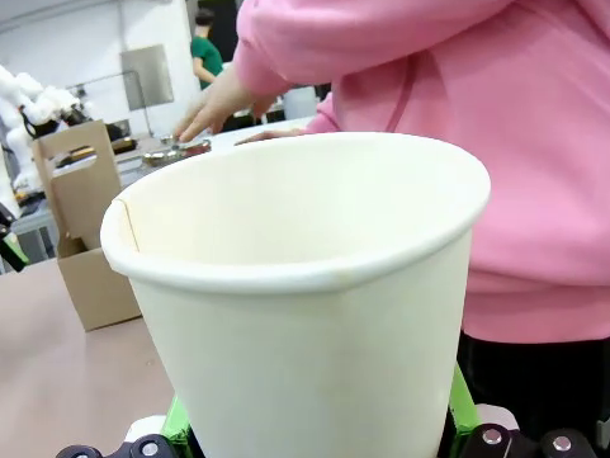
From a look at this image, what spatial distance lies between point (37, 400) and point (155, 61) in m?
6.154

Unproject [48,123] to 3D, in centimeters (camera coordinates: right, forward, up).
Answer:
(-115.9, 184.1, 49.4)

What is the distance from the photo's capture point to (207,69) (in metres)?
4.092

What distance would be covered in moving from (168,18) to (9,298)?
6012mm

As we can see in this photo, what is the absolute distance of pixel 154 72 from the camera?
5776mm

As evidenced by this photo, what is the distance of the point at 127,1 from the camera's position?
5.388m

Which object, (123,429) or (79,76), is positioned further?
(79,76)

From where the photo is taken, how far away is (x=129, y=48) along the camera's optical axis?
557.8cm

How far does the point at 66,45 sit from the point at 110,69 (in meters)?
0.731

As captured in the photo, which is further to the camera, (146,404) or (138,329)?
(138,329)

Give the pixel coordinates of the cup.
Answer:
[307, 322]

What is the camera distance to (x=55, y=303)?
0.573m

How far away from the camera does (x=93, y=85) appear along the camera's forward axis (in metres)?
5.524

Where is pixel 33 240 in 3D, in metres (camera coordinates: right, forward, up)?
(-1.348, 2.023, -0.041)

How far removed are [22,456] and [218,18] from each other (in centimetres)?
647.1

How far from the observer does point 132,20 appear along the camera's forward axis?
548.4cm

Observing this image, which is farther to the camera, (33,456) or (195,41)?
(195,41)

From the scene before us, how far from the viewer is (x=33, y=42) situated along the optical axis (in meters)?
5.078
